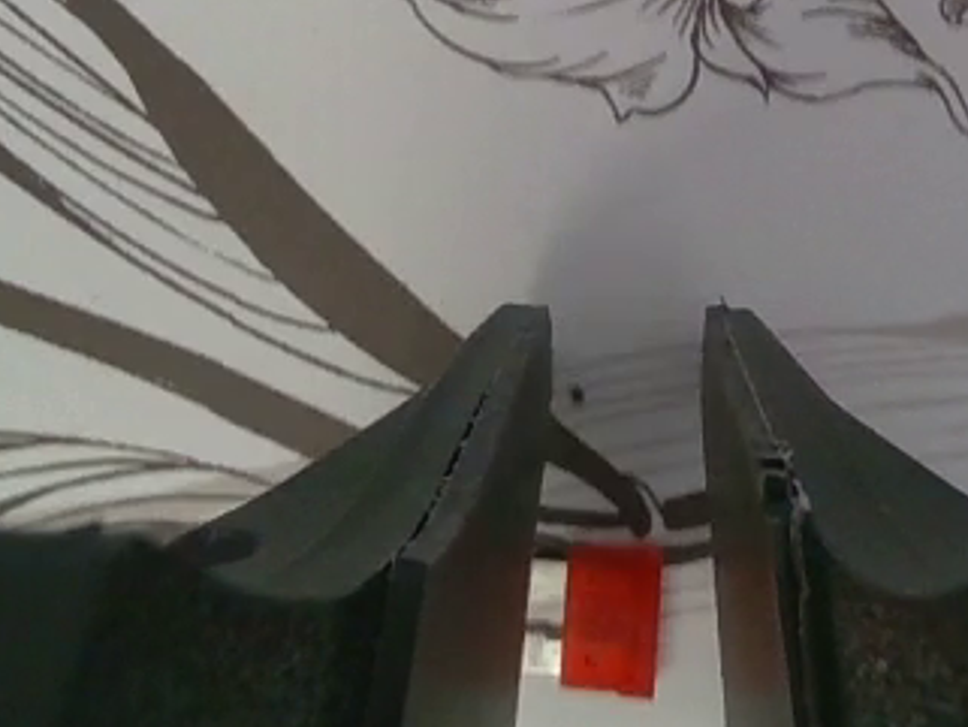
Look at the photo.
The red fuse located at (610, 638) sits 15 centimetres from the camera.
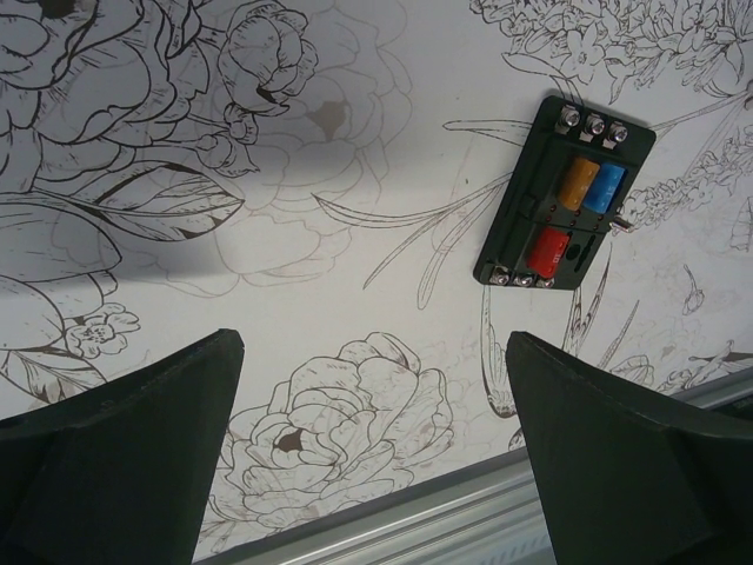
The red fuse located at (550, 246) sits 19 centimetres from the camera.
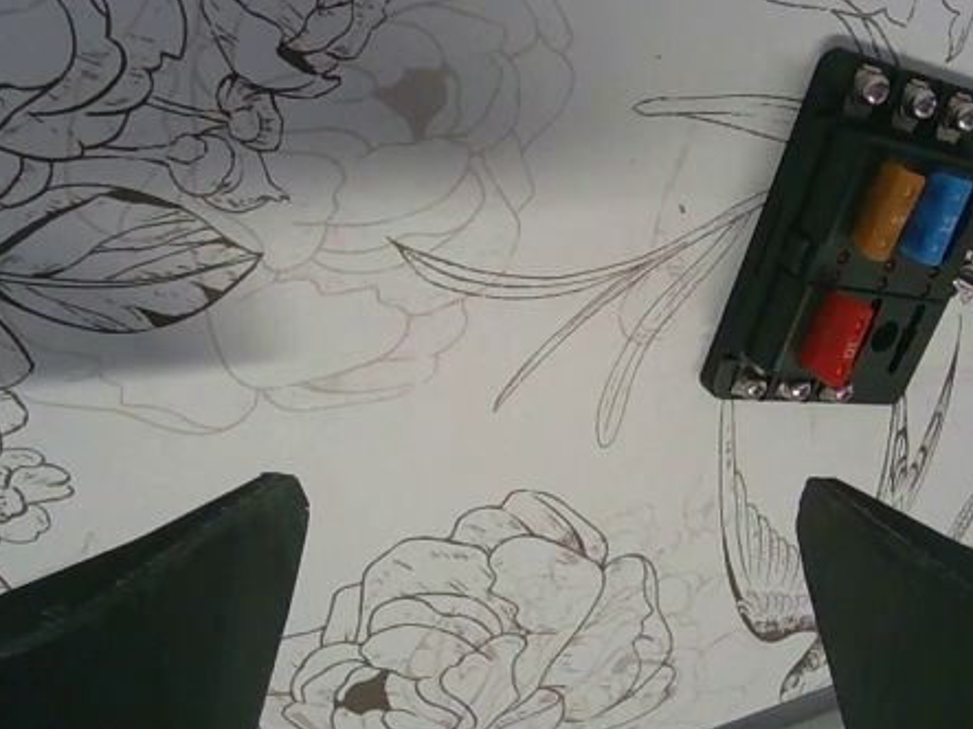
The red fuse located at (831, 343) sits 19 centimetres from the camera.
